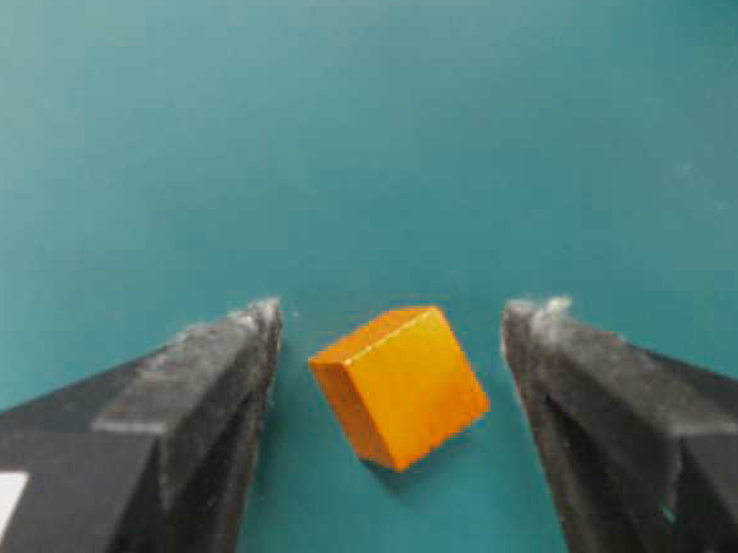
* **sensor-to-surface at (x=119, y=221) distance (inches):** 7
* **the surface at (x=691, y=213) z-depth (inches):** 9
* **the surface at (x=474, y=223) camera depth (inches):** 8
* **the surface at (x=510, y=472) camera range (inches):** 8
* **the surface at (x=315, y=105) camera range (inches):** 7
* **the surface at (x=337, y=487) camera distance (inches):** 7
